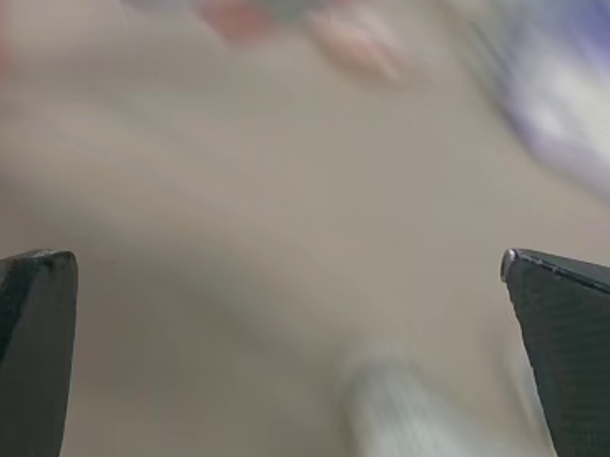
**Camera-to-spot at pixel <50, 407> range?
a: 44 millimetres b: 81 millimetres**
b

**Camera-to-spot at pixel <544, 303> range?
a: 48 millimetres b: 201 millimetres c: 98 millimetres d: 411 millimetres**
c

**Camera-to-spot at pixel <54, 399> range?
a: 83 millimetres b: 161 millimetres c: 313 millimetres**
a

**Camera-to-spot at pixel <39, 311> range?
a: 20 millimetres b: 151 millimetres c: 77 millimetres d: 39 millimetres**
c

